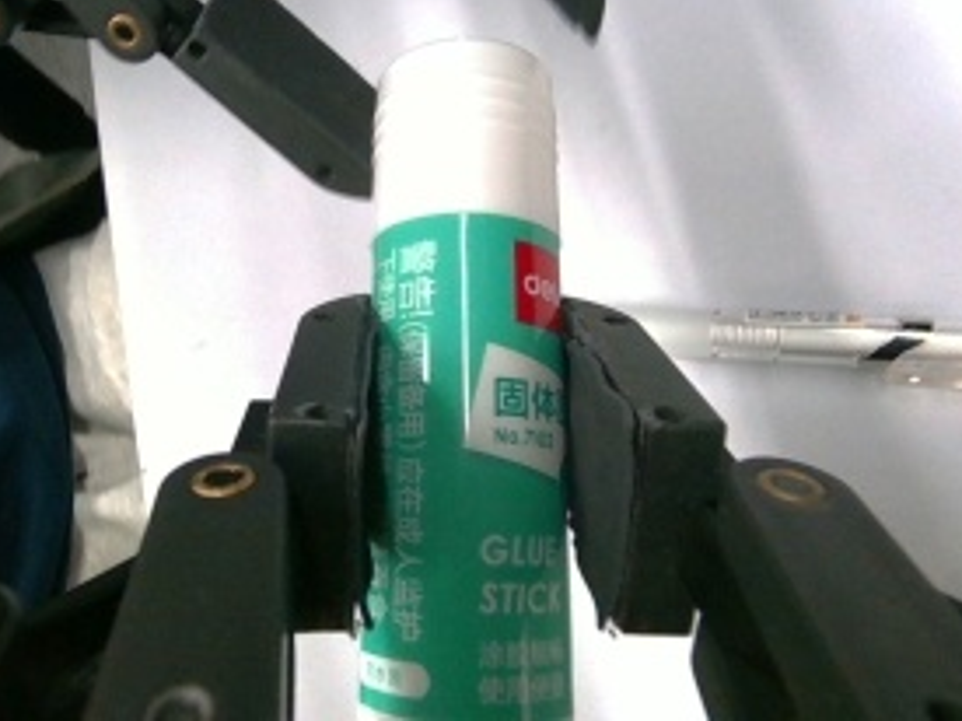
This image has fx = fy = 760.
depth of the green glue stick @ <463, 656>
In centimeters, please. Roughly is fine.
7 cm

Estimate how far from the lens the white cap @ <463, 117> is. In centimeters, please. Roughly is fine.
9 cm

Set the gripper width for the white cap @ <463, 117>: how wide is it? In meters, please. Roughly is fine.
0.02 m

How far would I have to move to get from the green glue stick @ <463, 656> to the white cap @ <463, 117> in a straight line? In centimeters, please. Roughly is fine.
6 cm

